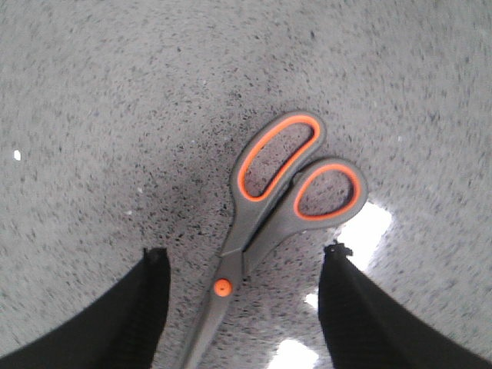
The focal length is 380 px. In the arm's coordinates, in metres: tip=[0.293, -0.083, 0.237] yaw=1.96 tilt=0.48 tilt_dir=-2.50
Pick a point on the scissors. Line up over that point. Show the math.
Scissors: at (269, 217)
Going straight down, the gripper lands at: (263, 243)
Gap right in the picture ~ 0.002 m
Gap up in the picture ~ 0.016 m
Picture right, in the arm's axes = (cos(yaw), sin(yaw)) = (cos(1.96), sin(1.96)) = (-0.379, 0.925)
Picture up, in the arm's axes = (-sin(yaw), cos(yaw)) = (-0.925, -0.379)
Move = gap right * picture right + gap up * picture up = 0.002 * (-0.379, 0.925) + 0.016 * (-0.925, -0.379) = (-0.016, -0.004) m
Target = tip + move = (0.293, -0.083) + (-0.016, -0.004) = (0.277, -0.087) m
Distance to move = sqrt((-0.016)**2 + (-0.004)**2) = 0.016 m
Lined up already (within 0.02 m)? 0.016 < 0.02, so yes
